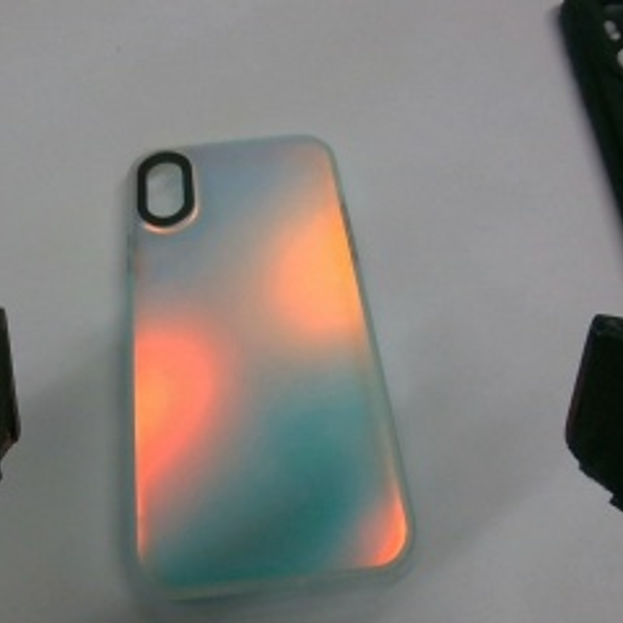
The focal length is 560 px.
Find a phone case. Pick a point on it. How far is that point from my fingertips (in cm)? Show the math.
Where the fingertips would meet: pixel (290, 344), depth: about 11.2 cm
Phone case: pixel (260, 372), depth: about 16.3 cm
Forward = object depth - fingertip depth = 16.3 - 11.2 = 5.1 cm
Right of the fingertips: about -0.4 cm
Down from the fingertips: about 1.1 cm
Distance = sqrt(forward^2 + right^2 + down^2) = sqrt(5.1^2 + (-0.4)^2 + 1.1^2) = 5.2 cm
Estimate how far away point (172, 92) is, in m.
0.225
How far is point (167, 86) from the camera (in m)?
0.227
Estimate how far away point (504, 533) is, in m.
0.151
